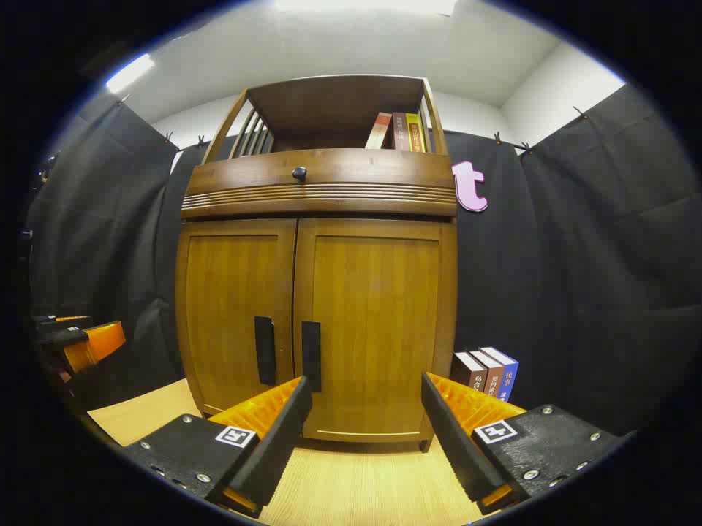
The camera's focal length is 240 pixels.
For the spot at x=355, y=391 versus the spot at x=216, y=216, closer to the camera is the spot at x=355, y=391.
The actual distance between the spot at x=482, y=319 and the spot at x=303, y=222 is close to 860 mm.
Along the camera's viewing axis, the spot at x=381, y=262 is 397 mm out.
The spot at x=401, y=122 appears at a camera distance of 594 mm.
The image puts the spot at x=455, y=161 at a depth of 965 mm.
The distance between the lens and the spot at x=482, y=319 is 859 mm.
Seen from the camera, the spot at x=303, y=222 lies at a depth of 420 mm.
